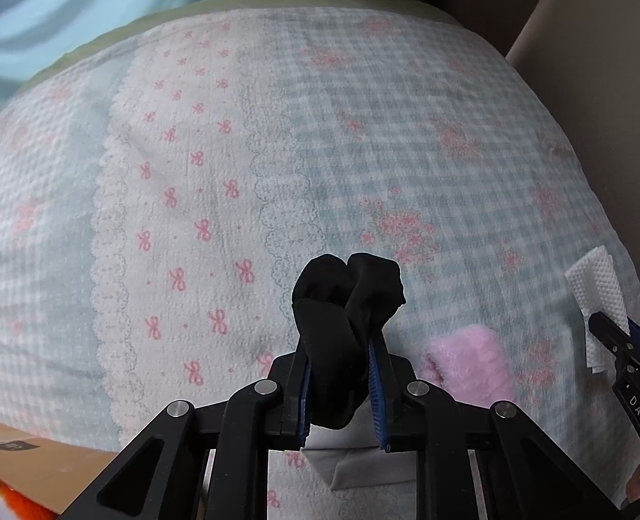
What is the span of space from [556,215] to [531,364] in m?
0.152

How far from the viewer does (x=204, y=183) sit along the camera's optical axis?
19.7 cm

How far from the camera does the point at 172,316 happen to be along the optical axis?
0.556 feet

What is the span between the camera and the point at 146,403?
15.1 centimetres

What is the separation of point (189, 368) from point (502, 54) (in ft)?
2.534

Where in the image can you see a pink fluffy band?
[471,362]

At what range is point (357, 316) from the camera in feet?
0.362

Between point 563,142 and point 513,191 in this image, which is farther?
point 563,142

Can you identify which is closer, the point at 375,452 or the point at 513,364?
the point at 375,452

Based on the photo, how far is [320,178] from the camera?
206 millimetres

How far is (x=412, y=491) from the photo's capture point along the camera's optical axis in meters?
0.143

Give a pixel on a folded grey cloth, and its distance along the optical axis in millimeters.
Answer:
(371, 466), 140 millimeters

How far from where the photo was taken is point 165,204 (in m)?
0.191

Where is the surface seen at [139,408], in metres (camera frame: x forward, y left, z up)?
(0.149, 0.124, -0.099)

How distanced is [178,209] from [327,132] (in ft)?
0.426

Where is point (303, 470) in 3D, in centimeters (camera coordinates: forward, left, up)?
(14.6, 1.3, -13.1)

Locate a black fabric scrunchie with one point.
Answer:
(347, 301)

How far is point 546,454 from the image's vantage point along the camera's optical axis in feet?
0.132

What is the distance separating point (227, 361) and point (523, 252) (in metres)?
0.239

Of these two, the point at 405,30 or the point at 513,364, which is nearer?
the point at 513,364
